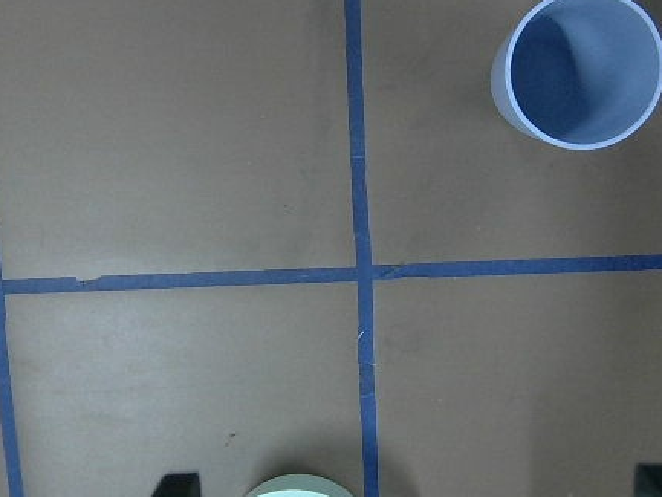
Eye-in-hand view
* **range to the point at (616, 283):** 46.0 centimetres
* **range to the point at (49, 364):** 48.8 centimetres
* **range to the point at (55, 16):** 44.7 centimetres
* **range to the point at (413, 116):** 44.8 centimetres
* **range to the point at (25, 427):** 49.7 centimetres
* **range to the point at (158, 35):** 44.6 centimetres
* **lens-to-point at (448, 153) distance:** 45.1 centimetres
